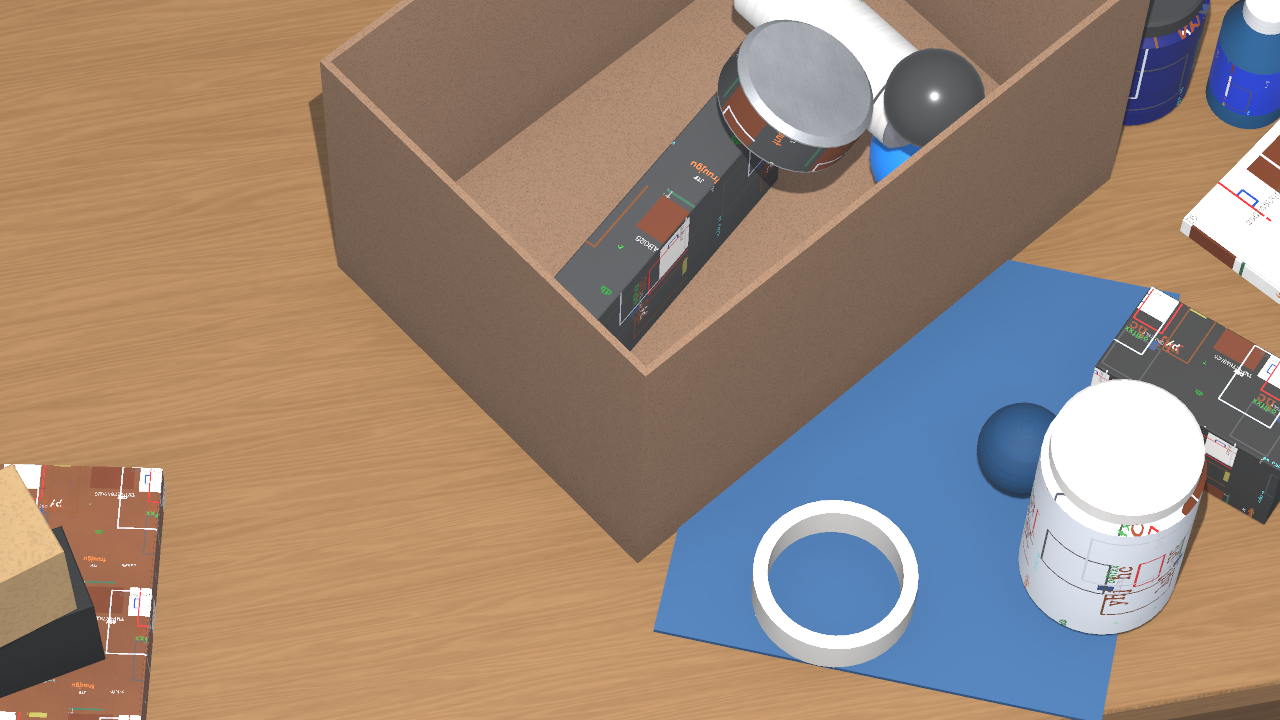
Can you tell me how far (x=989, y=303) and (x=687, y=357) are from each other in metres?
0.309

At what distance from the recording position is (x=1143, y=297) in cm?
238.5

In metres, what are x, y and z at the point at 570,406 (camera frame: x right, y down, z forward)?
(-0.038, 0.025, 2.300)

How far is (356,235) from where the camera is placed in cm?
240.4

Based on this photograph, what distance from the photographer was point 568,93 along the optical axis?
2518mm

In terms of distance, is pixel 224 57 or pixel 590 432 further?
pixel 224 57

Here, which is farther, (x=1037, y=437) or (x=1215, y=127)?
(x=1215, y=127)

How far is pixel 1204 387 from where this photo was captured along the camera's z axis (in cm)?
235.7

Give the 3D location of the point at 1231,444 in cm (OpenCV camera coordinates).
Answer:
(32.9, 4.7, 234.2)

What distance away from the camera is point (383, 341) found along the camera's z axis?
8.007 feet

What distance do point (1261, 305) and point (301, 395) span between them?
56.2 centimetres

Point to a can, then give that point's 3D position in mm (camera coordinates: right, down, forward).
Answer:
[795, 96], at (87, -147, 2350)

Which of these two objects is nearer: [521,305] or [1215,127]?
[521,305]

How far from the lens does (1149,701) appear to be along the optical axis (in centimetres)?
234.0

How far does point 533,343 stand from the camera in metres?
2.284

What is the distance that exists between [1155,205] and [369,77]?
0.491 metres

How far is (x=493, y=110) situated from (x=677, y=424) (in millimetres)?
285

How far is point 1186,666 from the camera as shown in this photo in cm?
235.0
